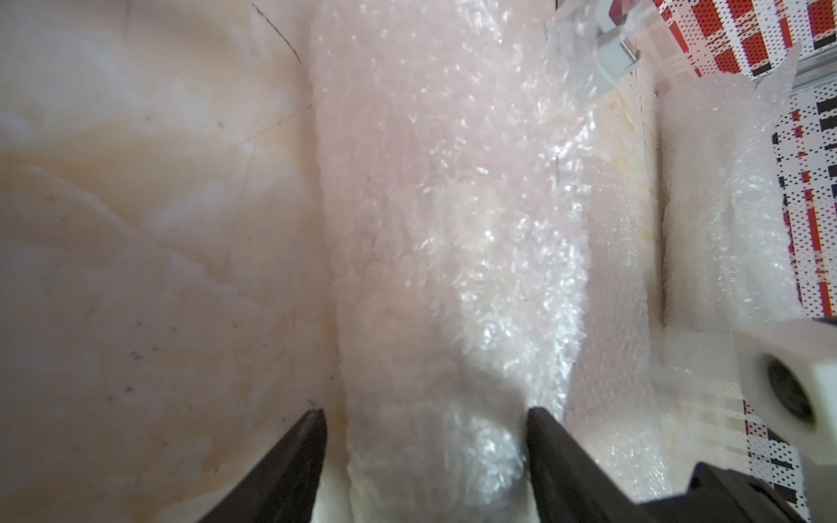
Figure out the three-component gripper-frame offset to the bubble wrap @ [454, 120]. (Unit: inches) Tell me briefly. Answer: Go 0.4 inches right, 3.2 inches up and 1.5 inches forward.
